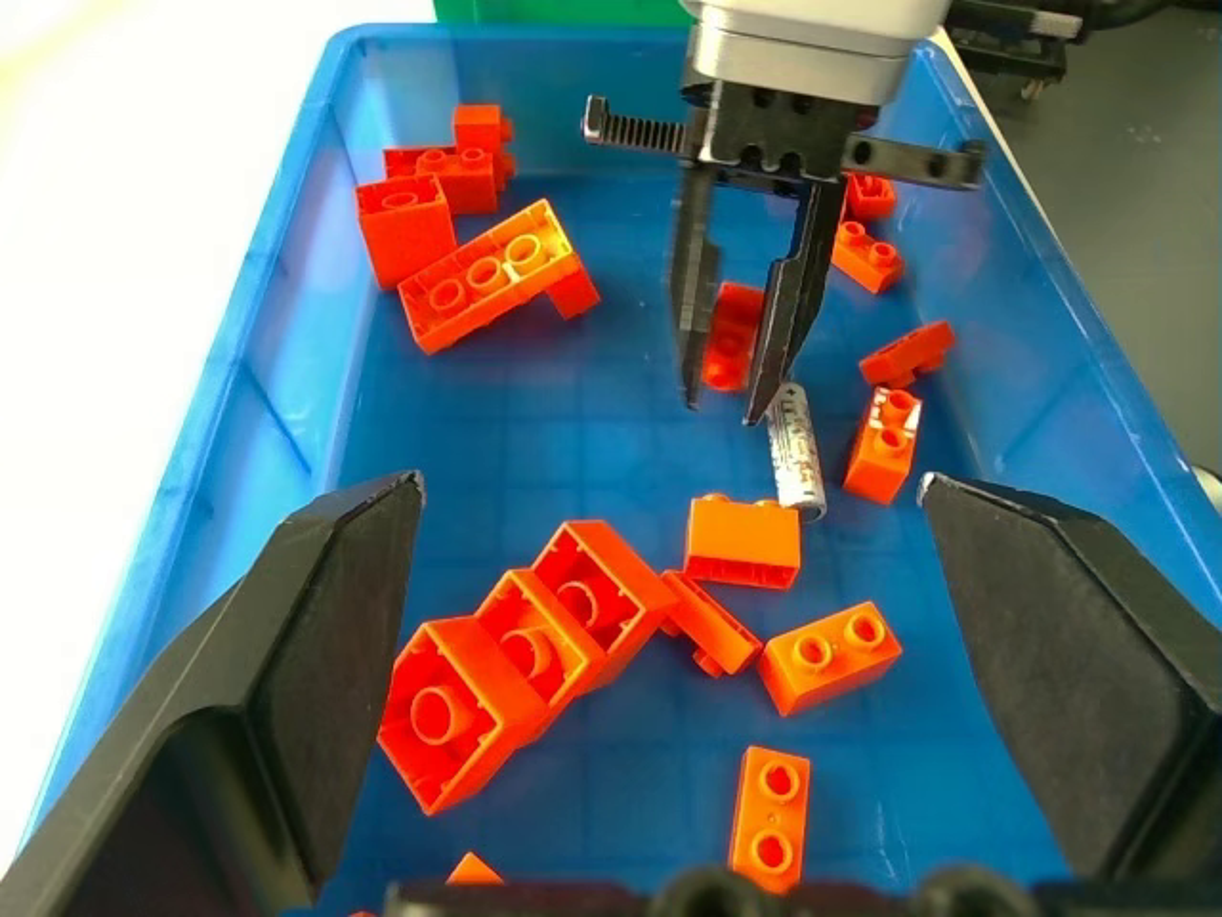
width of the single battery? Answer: About 1.4 cm.
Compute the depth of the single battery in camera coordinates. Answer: About 22.1 cm.
